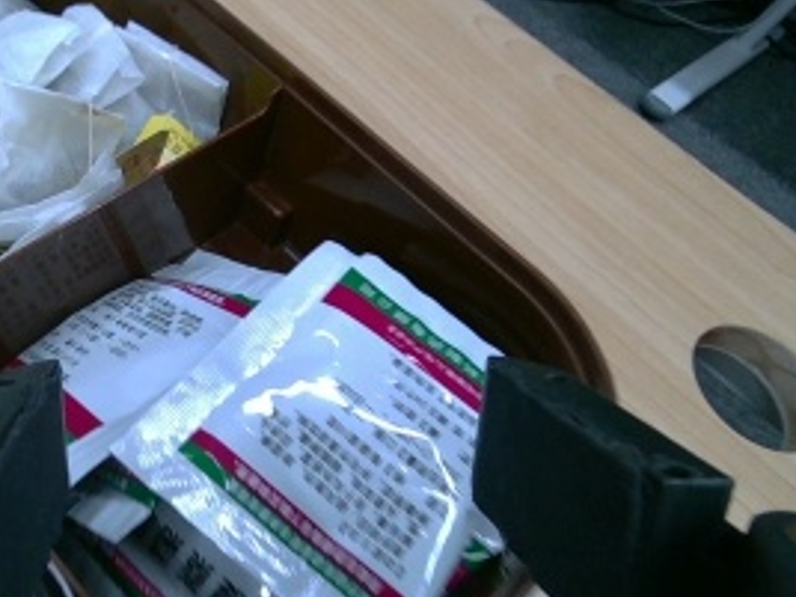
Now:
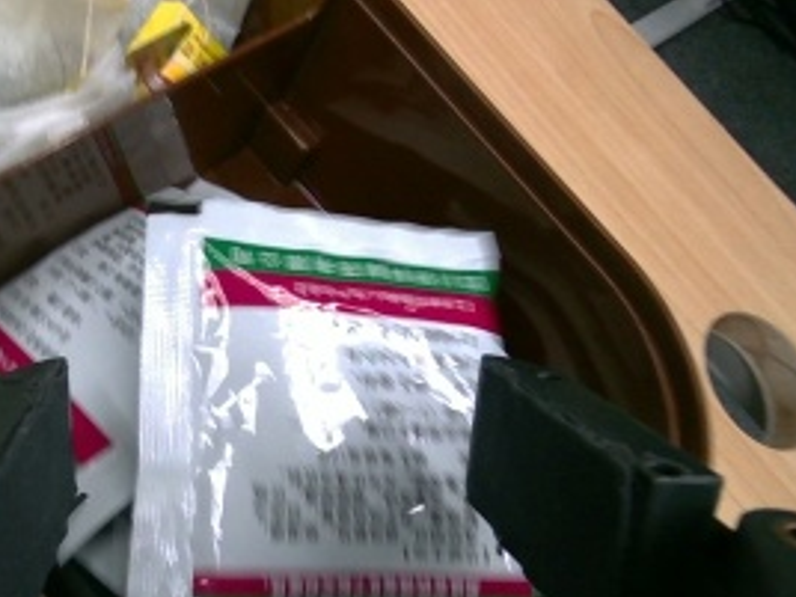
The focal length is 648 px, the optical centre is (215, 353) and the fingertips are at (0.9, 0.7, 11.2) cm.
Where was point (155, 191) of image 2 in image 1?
[159, 268]
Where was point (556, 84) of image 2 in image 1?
[523, 141]
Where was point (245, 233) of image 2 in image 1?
[229, 286]
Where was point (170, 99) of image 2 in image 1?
[169, 189]
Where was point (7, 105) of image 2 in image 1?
[31, 202]
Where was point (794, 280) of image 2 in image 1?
[787, 292]
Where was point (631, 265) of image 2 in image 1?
[551, 289]
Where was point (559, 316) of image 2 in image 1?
[508, 332]
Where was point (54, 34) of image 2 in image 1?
[68, 149]
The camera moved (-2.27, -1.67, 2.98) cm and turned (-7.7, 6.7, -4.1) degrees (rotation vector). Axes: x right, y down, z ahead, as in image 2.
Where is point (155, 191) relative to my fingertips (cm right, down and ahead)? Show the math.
Same point in image 1: (159, 268)
Lens distortion: small
Without the rotation = (159, 268) rotated by (7.7, -6.7, 4.1) degrees = (89, 168)
Shift in x = 89 − 155 = -66 px
Pixels from centre = 89 − 215 = -126 px
Depth = (focal length × move right − pixels from centre × move ahead) / shift = (648 × (-2.27) − (-126) × 2.98) / (-66) = (-1470.96 − (-375.48)) / (-66) = -1095.48 / (-66) = 16.6 cm
Right of the camera = (x − centre x) × depth / focal length = (155 − 215) × 16.6 / 648 = -1.5 cm
Down from the camera = (y − centre y) × depth / focal length = (191 − 353) × 16.6 / 648 = -4.2 cm
From the fingertips = (right, down, depth) − fingertips = (-1.5, -4.2, 16.6) − (0.9, 0.7, 11.2) = (-2.4, -4.9, 5.4) cm
Would closing now pinch that exact spot? no
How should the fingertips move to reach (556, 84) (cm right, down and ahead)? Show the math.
Same point in image 1: (523, 141)
Lens distortion: small
Without the rotation = (523, 141) rotated by (7.7, -6.7, 4.1) degrees = (465, 74)
Shift in x = 465 − 556 = -91 px
Pixels from centre = 465 − 215 = 250 px
Depth = (focal length × move right − pixels from centre × move ahead) / shift = (648 × (-2.27) − 250 × 2.98) / (-91) = (-1470.96 − 745) / (-91) = -2215.96 / (-91) = 24.4 cm
Right of the camera ≈ 13.0 cm
Down from the camera ≈ -10.2 cm
From the fingertips = (right, down, depth) − fingertips = (13.0, -10.2, 24.4) − (0.9, 0.7, 11.2) = (12.1, -10.9, 13.2) cm
Would closing now pinch that exact spot? no
